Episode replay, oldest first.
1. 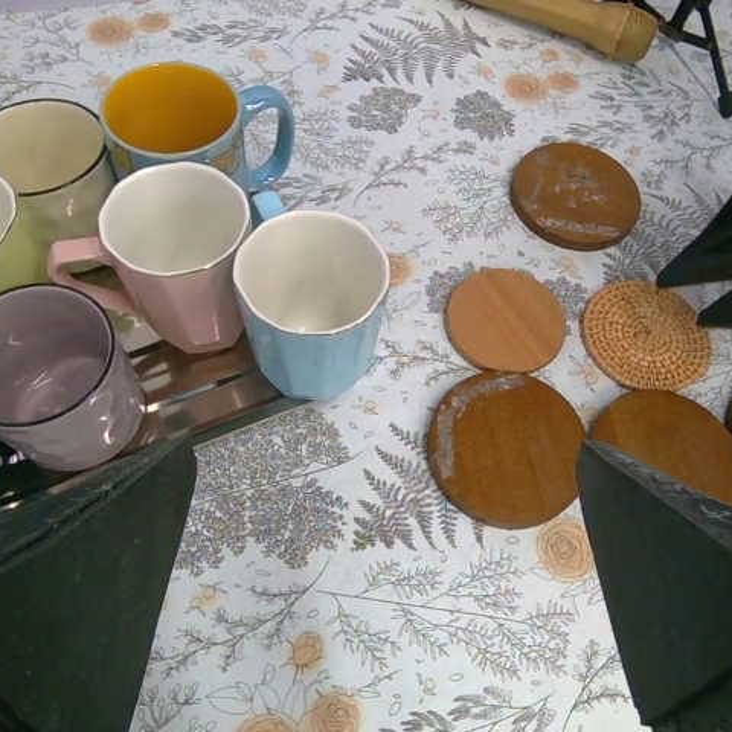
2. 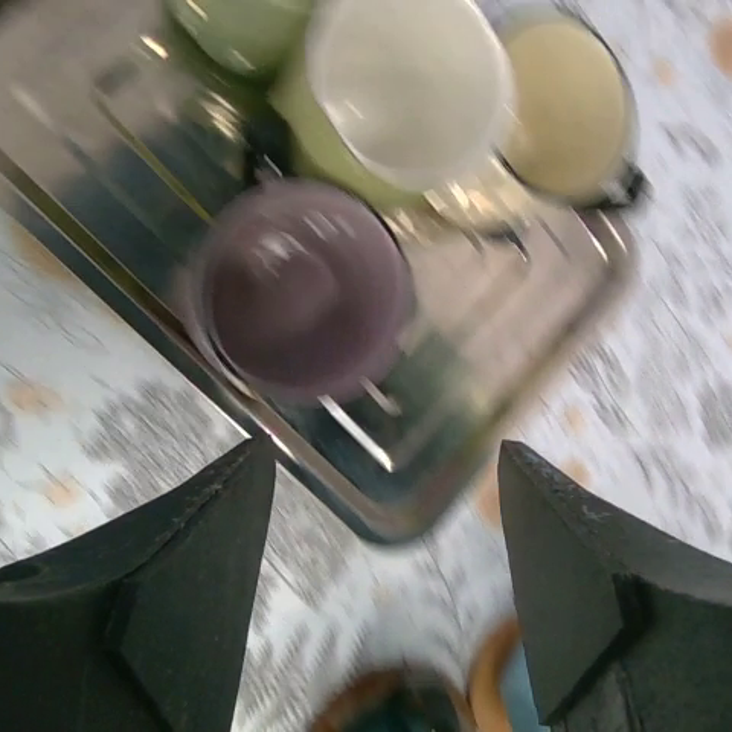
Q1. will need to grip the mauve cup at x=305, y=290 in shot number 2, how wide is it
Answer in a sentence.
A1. The real width of the mauve cup at x=305, y=290 in shot number 2 is roughly 90 millimeters.

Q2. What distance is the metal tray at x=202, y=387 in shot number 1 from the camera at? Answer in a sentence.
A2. Seen from the camera, the metal tray at x=202, y=387 in shot number 1 lies at a depth of 442 millimeters.

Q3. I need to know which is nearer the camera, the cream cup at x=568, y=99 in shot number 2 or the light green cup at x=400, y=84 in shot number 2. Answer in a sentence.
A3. From the camera's viewpoint, the closer of the cream cup at x=568, y=99 in shot number 2 and the light green cup at x=400, y=84 in shot number 2 is the light green cup.

